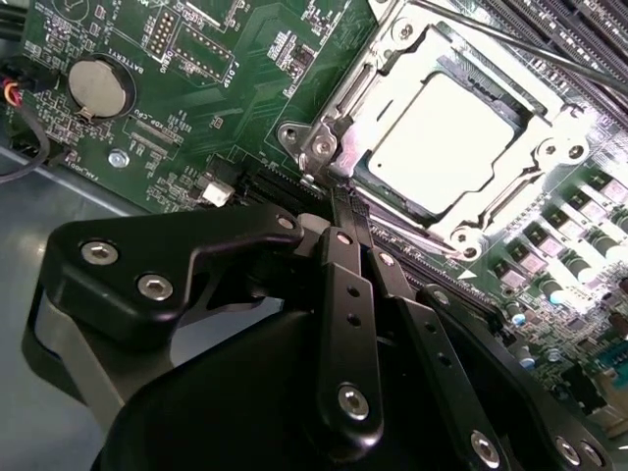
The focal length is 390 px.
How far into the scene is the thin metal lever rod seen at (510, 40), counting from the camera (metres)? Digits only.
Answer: 0.128
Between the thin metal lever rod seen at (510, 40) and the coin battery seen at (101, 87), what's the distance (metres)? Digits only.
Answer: 0.141
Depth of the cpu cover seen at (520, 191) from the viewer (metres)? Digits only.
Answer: 0.149
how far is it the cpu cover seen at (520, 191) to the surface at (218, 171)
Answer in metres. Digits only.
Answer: 0.115
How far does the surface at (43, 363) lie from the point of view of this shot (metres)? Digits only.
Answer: 0.077
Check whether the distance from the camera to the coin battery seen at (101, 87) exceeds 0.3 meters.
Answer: no
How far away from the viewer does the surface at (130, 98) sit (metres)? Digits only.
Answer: 0.141
